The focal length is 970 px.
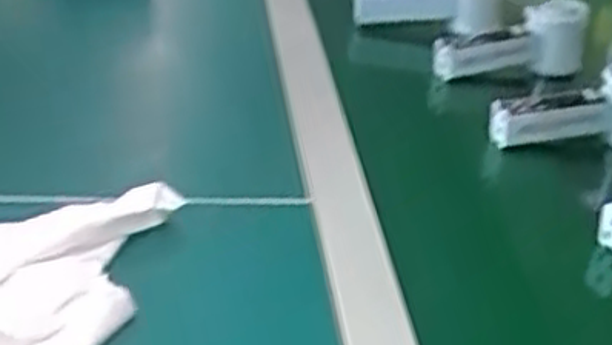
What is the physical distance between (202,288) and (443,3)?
18.62 inches

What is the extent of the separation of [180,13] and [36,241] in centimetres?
63.4

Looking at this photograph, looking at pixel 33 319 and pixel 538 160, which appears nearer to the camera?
pixel 33 319

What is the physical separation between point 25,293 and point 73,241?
4.8 centimetres

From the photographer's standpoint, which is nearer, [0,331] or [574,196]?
[0,331]

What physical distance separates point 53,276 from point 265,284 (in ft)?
0.527

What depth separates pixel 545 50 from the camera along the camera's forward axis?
2.961 feet

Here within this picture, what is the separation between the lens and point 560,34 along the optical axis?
2.960 feet

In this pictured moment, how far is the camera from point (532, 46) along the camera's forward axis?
0.900m

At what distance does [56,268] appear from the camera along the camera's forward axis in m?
0.548

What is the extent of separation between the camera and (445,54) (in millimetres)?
883

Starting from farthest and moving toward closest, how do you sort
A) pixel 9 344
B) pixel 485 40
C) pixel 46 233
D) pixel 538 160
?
pixel 485 40 > pixel 538 160 > pixel 46 233 > pixel 9 344

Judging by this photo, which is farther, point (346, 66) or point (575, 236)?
point (346, 66)

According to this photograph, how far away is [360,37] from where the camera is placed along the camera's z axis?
100.6cm

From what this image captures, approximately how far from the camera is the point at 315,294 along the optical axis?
0.674m

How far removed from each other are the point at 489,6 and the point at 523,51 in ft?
0.414

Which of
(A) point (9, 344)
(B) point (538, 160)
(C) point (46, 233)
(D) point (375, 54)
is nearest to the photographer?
(A) point (9, 344)

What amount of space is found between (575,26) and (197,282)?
471 mm

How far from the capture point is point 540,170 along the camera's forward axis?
0.800m

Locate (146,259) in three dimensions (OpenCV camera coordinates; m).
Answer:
(-0.100, 0.055, 0.617)

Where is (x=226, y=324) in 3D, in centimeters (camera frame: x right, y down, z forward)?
(-5.4, 10.3, 66.0)

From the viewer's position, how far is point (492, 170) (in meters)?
0.799

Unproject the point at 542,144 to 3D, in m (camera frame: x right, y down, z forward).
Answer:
(0.192, -0.023, 0.782)
